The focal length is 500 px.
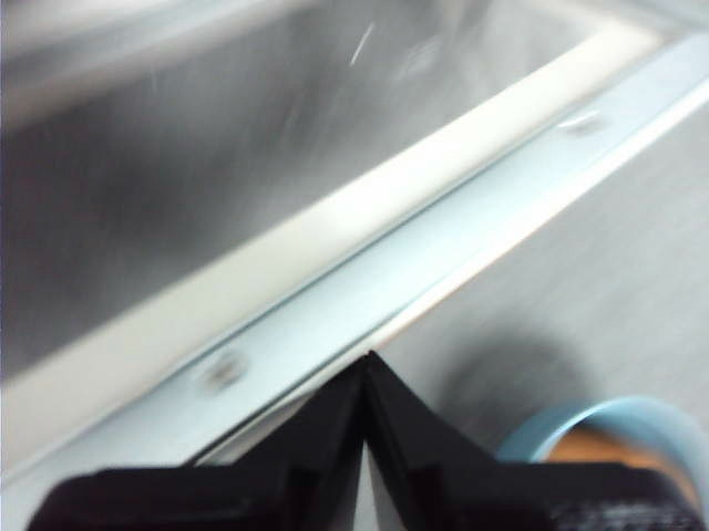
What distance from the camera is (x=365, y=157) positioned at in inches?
9.96

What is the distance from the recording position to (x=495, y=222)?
144 millimetres

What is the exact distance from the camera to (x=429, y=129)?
0.266 meters

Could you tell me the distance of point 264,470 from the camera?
57mm

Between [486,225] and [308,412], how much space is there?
0.077 m

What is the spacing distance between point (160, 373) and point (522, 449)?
0.181 m

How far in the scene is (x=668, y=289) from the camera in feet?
0.998

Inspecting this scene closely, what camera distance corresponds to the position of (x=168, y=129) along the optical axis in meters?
0.227

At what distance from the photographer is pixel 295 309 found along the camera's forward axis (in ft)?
0.430

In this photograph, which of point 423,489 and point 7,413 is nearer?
point 423,489

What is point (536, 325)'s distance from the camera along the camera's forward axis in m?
0.274

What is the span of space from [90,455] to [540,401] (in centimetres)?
22.3

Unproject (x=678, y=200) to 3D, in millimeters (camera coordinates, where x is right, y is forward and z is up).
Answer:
(196, 314, 41)

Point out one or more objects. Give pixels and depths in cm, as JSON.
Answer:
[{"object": "blue bowl", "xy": [620, 425], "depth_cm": 25.7}, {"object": "oven", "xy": [334, 232], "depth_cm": 14.5}, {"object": "potato", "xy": [587, 446], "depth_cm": 24.8}]

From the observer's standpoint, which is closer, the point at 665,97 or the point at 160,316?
the point at 160,316

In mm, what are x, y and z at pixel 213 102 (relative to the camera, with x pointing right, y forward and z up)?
(-69, 234, 76)

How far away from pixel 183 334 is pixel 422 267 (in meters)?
0.065

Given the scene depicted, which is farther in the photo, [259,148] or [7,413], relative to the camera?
[259,148]
